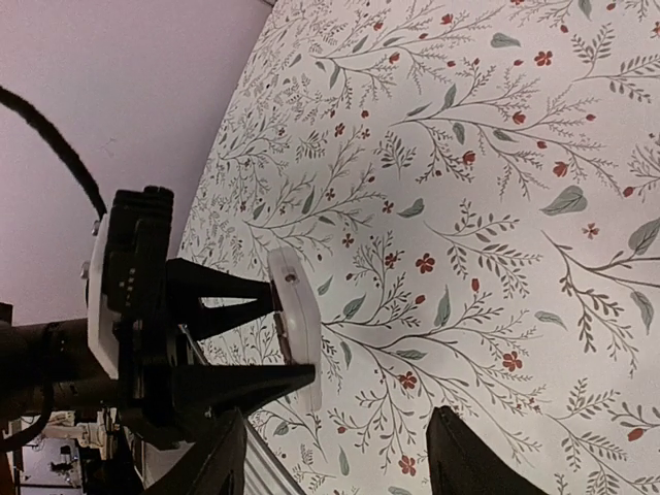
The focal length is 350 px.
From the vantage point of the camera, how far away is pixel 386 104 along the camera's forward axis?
34.4cm

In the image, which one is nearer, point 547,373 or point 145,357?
point 145,357

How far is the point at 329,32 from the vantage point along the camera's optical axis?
45.6 cm

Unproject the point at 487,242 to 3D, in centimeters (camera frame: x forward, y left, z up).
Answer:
(24.2, -11.4, 0.2)

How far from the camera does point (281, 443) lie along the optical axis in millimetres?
360

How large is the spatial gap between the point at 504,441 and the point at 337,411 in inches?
6.40

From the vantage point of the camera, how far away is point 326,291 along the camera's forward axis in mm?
355

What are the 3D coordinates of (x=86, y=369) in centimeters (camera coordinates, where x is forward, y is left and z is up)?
(15.1, 13.3, -6.7)

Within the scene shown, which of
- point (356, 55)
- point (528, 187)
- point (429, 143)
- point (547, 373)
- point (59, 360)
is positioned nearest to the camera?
point (59, 360)

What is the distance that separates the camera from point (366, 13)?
40.1 centimetres

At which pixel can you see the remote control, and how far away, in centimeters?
(296, 320), 16.6 centimeters

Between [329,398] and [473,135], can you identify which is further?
[329,398]

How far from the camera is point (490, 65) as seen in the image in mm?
260

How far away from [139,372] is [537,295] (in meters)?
0.24

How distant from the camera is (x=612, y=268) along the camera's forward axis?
0.17m

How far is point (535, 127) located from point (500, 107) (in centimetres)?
3.7

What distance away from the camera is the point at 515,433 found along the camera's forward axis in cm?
19.4

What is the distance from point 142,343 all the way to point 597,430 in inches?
10.58
